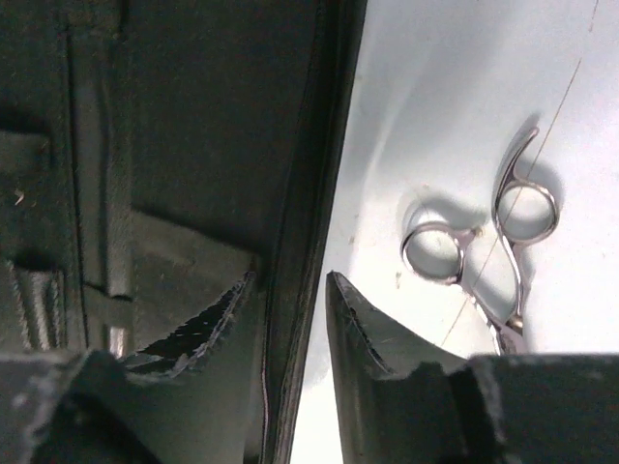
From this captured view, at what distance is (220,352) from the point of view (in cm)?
7.9

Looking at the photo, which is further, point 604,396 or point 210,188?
point 210,188

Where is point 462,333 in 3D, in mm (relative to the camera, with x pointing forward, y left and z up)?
(184, -67, -44)

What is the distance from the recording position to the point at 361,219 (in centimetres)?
17.4

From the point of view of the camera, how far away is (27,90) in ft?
0.54

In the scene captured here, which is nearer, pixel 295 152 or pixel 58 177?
pixel 295 152

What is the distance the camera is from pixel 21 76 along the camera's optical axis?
0.16 m

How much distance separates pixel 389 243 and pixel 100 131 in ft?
0.42

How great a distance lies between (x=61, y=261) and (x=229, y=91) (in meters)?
0.12

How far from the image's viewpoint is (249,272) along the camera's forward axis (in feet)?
0.55

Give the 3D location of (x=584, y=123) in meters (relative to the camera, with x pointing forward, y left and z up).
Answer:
(0.149, -0.097, 0.038)

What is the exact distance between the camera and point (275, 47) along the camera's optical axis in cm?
14.5

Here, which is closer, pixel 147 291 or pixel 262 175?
pixel 262 175

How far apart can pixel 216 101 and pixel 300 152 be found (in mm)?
37

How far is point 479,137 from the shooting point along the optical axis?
0.16m

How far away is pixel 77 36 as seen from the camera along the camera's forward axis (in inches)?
6.11

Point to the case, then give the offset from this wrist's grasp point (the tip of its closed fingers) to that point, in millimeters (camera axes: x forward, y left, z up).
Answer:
[169, 145], offset (13, 49, 52)

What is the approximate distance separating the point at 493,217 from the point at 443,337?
0.192 feet
